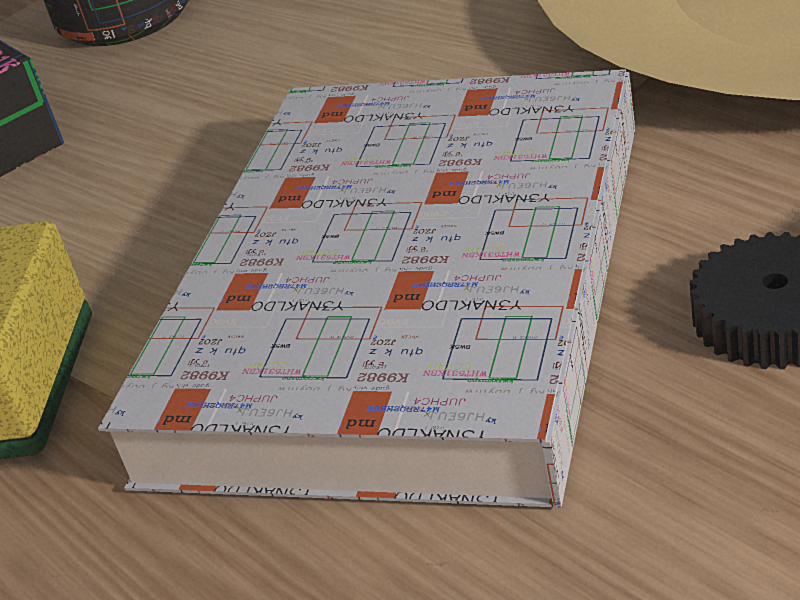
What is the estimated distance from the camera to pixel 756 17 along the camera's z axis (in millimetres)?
508

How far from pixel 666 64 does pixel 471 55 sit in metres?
0.092

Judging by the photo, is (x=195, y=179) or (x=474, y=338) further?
(x=195, y=179)

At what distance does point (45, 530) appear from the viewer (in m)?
0.372

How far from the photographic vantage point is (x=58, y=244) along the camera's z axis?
42.4 cm

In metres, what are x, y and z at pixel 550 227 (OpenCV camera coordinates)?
(0.043, -0.021, 0.395)

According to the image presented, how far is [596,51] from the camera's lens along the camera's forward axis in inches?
18.96

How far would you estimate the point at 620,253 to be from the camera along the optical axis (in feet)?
1.378

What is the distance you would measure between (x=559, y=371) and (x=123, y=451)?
11.8 centimetres

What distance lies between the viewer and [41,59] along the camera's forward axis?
610mm

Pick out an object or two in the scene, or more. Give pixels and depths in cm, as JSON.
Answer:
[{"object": "book", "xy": [392, 299], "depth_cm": 38.2}]

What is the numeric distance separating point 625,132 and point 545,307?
0.106 metres

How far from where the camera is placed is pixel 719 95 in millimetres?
481

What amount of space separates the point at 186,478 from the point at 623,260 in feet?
0.477

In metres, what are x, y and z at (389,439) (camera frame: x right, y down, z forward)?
(-0.003, 0.034, 0.342)

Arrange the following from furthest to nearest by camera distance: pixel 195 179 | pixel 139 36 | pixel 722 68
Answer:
pixel 139 36
pixel 195 179
pixel 722 68

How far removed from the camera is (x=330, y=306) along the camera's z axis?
38.5cm
